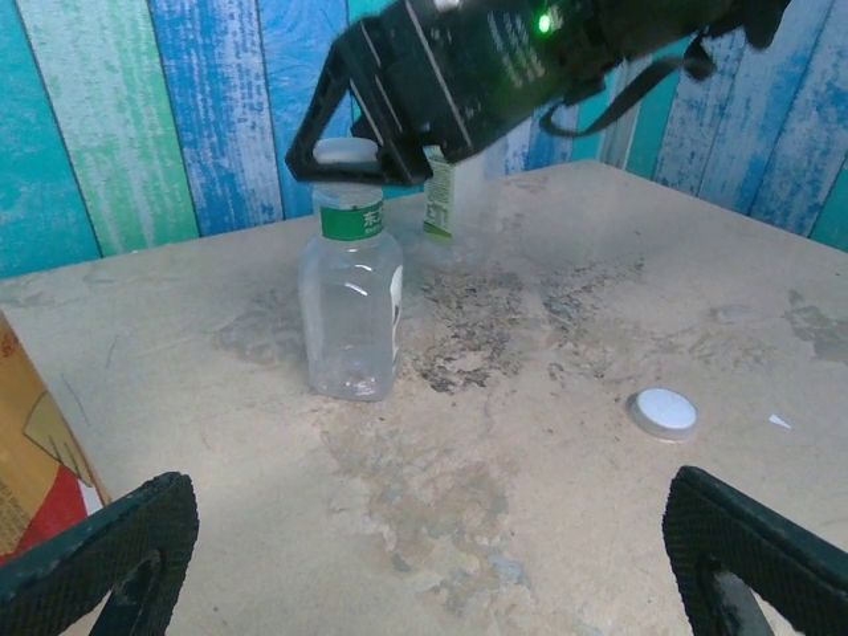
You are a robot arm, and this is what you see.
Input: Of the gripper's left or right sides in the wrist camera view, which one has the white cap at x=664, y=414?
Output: right
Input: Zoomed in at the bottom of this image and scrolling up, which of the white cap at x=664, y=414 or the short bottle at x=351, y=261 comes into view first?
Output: the white cap
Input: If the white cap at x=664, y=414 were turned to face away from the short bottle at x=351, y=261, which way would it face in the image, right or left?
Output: right
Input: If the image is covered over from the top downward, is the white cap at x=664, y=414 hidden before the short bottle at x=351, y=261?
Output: no
